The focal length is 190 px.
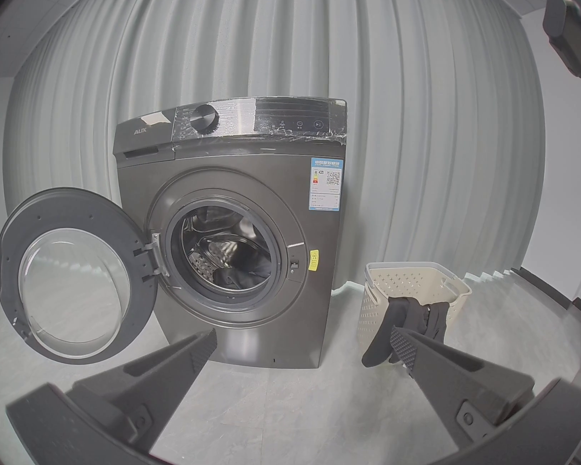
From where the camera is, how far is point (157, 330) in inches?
28.03

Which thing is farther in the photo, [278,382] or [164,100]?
[164,100]

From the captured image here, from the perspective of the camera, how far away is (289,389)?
529 millimetres

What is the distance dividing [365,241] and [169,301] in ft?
3.296

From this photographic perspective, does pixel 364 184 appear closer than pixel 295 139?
No

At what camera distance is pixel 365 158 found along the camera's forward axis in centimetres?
92.5

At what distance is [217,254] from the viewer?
78.9cm

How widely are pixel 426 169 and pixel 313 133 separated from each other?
919 mm

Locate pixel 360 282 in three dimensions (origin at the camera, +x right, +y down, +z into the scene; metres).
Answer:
(0.450, 0.323, 1.130)

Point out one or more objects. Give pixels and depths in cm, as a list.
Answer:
- drum [225,253]: 78.5 cm
- basket [414,285]: 72.6 cm

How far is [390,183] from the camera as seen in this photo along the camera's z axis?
886mm

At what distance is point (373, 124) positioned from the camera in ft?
2.792

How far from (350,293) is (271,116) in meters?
1.039

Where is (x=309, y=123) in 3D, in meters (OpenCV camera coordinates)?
(0.037, -0.220, 0.339)

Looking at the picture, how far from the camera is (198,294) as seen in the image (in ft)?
1.664

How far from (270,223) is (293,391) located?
58.7 cm

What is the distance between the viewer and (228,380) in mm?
547

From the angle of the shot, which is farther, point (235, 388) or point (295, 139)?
point (235, 388)
